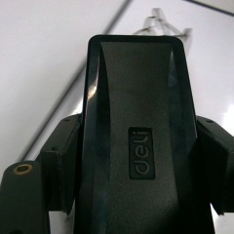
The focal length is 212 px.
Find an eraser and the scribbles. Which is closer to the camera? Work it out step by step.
Eraser: pixel (139, 121), depth ≈ 8.0 cm
Scribbles: pixel (159, 21), depth ≈ 16.0 cm
Comparison: 8.0 < 16.0
Answer: eraser
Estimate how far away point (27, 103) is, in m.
0.130
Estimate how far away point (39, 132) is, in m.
0.121
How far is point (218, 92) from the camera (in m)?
0.134
